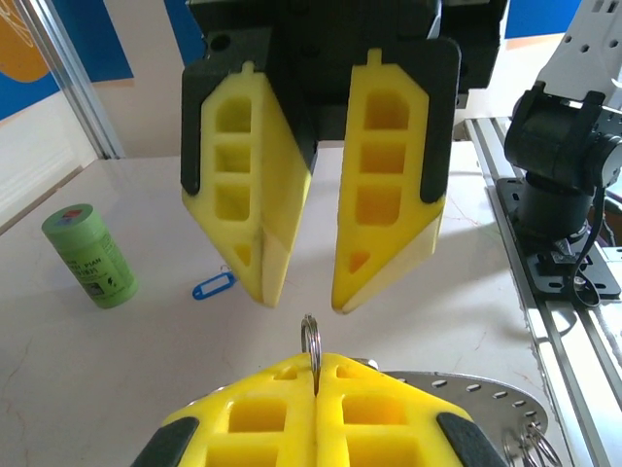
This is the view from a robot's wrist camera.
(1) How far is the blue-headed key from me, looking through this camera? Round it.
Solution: 42 centimetres
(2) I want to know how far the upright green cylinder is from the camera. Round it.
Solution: 38 centimetres
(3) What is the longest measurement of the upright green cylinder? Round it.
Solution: 11 centimetres
